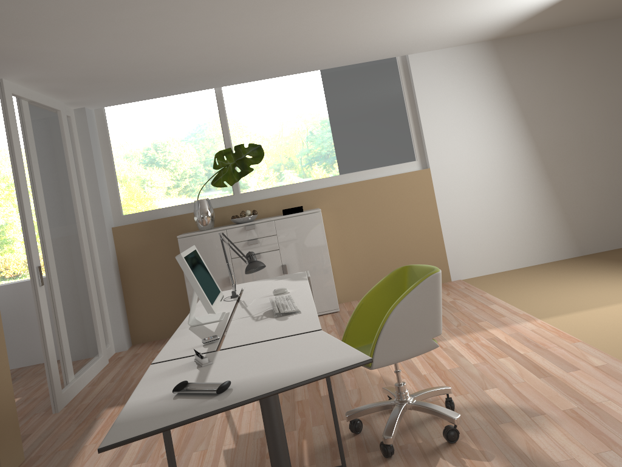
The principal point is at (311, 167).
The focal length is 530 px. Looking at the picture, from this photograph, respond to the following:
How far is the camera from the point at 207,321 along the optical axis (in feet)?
10.1

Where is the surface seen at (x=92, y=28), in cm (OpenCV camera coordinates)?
(-142, -90, 348)

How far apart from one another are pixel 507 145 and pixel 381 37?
2.14 metres

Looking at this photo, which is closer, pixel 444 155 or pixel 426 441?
pixel 426 441

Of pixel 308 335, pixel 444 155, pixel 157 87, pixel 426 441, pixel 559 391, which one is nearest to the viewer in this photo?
pixel 308 335

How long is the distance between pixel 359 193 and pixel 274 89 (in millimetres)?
1542

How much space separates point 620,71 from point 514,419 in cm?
499

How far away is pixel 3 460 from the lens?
314cm

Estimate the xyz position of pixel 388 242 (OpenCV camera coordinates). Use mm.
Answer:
(875, 853, 6038)

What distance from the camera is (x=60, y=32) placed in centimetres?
345

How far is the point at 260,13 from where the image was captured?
379 cm

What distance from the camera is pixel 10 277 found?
1175cm

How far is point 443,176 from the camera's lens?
6097 millimetres

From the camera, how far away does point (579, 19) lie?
594 cm

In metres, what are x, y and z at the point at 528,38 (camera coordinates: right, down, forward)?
(2.53, -1.50, 6.22)

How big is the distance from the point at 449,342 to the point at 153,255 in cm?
335

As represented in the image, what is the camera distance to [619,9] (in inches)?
229

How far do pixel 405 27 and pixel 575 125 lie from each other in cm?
267

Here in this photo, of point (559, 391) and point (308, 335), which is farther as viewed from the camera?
point (559, 391)

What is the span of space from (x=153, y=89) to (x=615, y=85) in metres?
5.23

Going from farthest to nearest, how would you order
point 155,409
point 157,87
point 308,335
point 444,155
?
point 444,155
point 157,87
point 308,335
point 155,409

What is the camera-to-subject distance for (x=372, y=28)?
4751 millimetres

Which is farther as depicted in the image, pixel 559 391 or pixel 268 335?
pixel 559 391
